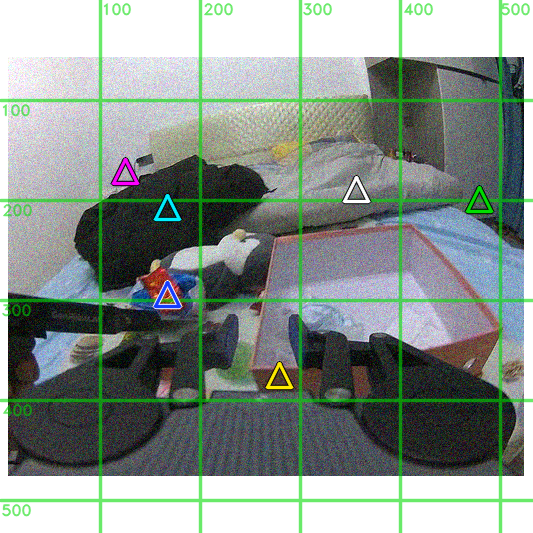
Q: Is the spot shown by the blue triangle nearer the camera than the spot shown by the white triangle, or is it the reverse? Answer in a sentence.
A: The closer one is the spot shown by the blue triangle.
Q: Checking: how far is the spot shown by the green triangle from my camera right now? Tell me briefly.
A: Somewhere near 153.3 cm.
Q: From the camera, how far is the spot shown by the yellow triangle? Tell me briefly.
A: 25.2 cm, roughly.
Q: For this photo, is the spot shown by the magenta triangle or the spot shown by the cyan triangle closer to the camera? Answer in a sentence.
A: I'd say the spot shown by the cyan triangle.
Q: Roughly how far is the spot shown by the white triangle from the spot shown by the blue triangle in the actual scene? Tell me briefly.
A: 62.7 cm
